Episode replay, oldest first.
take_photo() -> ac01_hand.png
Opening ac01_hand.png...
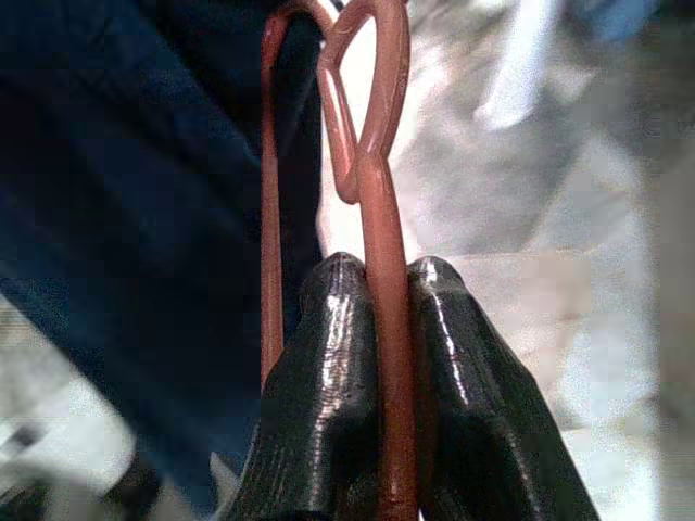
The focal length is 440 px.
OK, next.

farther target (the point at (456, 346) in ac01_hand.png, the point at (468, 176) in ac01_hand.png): the point at (468, 176) in ac01_hand.png
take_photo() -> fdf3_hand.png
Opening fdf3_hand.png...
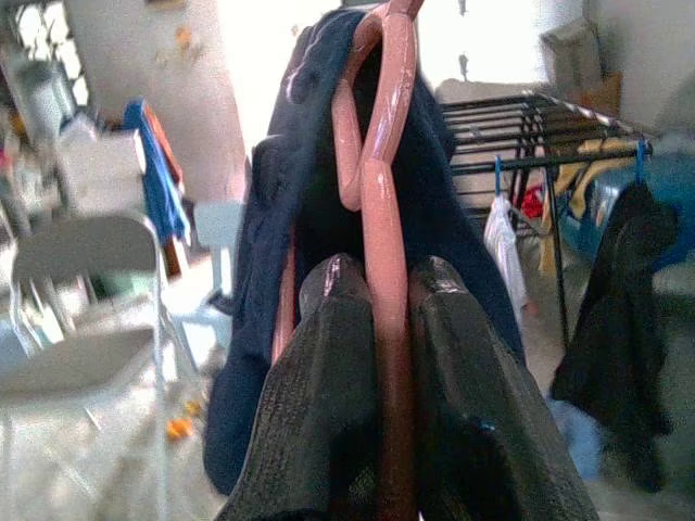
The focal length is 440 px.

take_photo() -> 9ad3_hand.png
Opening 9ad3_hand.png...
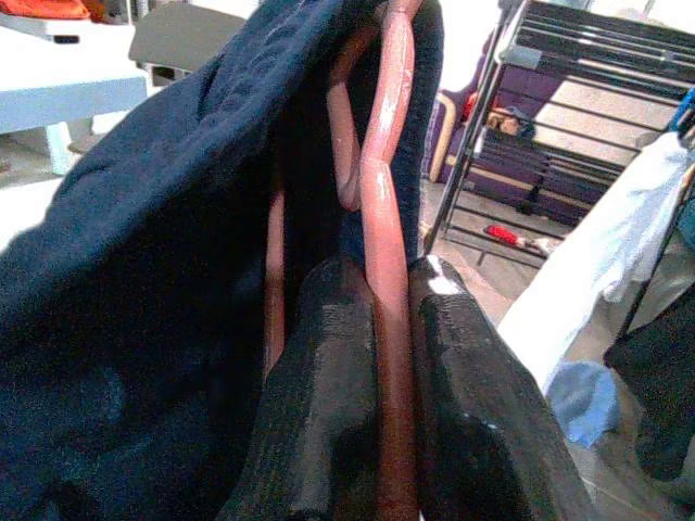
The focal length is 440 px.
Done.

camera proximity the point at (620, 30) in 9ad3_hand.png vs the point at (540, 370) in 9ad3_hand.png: the point at (540, 370) in 9ad3_hand.png
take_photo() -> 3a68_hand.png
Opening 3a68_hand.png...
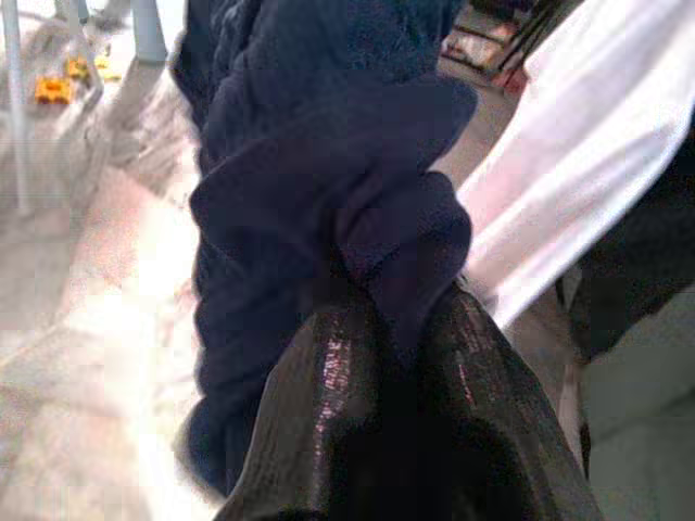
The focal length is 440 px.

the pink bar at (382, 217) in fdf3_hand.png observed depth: 9 centimetres
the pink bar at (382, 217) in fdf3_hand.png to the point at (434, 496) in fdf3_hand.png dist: 5 centimetres
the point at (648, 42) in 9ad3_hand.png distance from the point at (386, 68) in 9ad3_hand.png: 122 centimetres
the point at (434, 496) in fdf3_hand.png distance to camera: 6 centimetres
